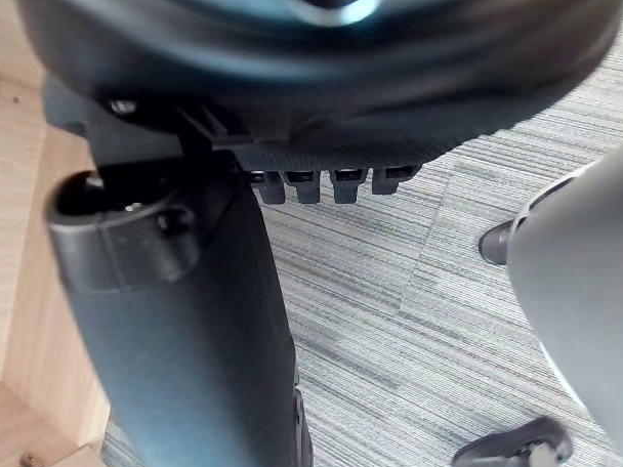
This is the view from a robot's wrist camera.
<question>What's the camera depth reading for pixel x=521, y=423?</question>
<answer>50 cm</answer>
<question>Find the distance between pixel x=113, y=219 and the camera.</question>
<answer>4 cm</answer>
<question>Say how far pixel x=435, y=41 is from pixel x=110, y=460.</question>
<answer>108 cm</answer>
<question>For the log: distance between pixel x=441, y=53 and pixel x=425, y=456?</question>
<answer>70 cm</answer>
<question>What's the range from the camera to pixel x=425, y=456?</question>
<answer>56 cm</answer>
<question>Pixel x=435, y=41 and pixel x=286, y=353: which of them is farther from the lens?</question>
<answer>Pixel x=286, y=353</answer>
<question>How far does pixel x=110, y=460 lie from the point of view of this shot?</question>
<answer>77 cm</answer>
